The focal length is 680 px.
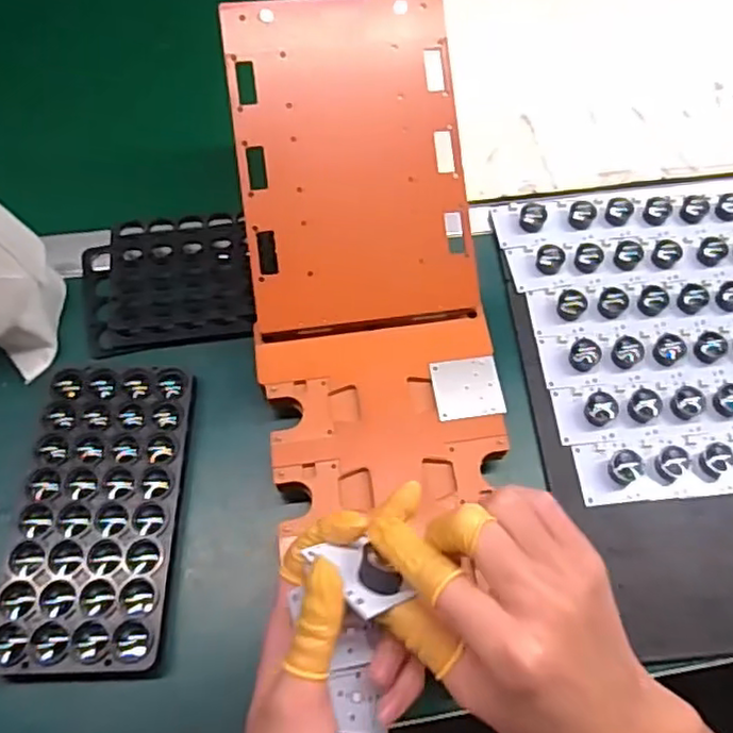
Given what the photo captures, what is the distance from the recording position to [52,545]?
1.456 ft

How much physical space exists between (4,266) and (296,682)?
1.104ft

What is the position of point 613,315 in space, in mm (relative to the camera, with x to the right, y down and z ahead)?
(198, -41, 533)

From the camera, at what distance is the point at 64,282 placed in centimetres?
52.8

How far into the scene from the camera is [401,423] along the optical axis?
0.469 metres

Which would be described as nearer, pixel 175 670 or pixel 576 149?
pixel 175 670

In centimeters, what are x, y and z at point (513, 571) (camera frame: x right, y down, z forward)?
(6.0, 8.3, 27.9)

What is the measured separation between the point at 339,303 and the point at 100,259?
0.214m

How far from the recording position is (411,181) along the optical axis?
1.584 ft

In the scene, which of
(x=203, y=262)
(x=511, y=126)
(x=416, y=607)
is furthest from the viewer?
(x=511, y=126)

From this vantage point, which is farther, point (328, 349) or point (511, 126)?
point (511, 126)

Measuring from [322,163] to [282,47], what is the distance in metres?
0.086

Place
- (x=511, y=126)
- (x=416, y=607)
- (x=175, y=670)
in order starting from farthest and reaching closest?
(x=511, y=126) > (x=175, y=670) > (x=416, y=607)

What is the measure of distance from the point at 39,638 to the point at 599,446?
0.381 metres

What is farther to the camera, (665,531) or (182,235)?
(182,235)

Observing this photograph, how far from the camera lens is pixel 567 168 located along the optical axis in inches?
23.42

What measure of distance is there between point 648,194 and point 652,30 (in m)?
0.230

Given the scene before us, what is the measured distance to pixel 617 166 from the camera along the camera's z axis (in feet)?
1.961

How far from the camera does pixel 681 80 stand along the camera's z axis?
0.645 metres

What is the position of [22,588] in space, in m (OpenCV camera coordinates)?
(-0.207, 0.133, 0.431)

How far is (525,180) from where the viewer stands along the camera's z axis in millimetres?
591

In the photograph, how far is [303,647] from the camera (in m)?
0.300

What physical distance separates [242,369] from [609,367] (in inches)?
11.10
